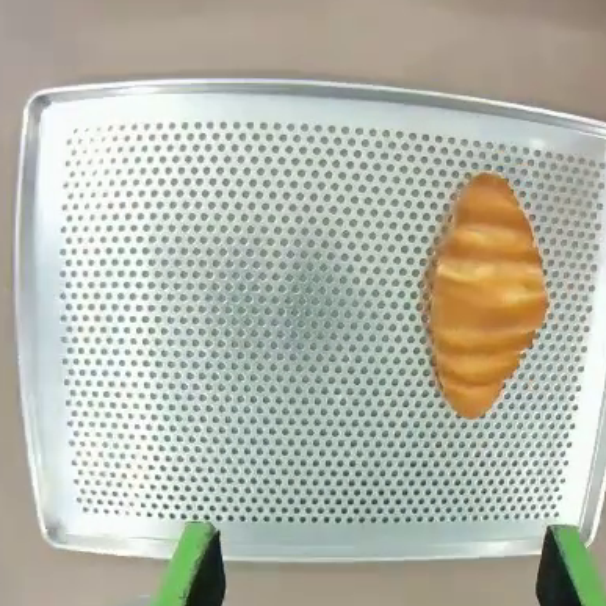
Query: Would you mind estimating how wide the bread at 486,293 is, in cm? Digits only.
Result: 7.1
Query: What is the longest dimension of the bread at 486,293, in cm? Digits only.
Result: 12.8
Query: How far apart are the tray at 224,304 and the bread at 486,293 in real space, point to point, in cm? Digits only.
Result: 15.5
